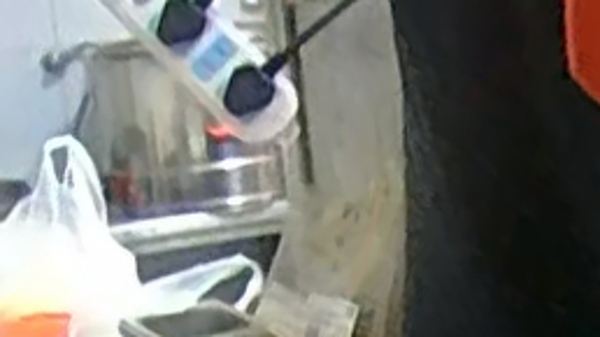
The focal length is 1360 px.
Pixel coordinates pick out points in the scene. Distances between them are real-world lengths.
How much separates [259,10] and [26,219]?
0.61 m

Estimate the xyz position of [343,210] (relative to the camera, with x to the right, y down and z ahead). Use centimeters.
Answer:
(3.6, 3.5, 113.7)

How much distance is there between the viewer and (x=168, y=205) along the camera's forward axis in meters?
2.97

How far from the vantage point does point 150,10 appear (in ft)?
3.07

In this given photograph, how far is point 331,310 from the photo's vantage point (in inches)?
44.45

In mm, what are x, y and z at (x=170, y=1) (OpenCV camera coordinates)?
(-88, -114, 930)

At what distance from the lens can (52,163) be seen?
1847 millimetres

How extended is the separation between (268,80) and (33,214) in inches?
38.12

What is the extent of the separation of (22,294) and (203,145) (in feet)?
4.01

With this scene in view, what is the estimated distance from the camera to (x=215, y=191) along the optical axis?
298.5cm

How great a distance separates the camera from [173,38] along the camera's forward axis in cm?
93.7

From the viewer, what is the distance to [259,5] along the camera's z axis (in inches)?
53.30

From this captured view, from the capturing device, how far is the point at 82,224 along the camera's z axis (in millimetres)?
1892

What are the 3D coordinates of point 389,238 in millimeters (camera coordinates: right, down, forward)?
(73, 57, 1104)

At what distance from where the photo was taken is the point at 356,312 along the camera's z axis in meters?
1.11

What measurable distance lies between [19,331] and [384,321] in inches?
19.04
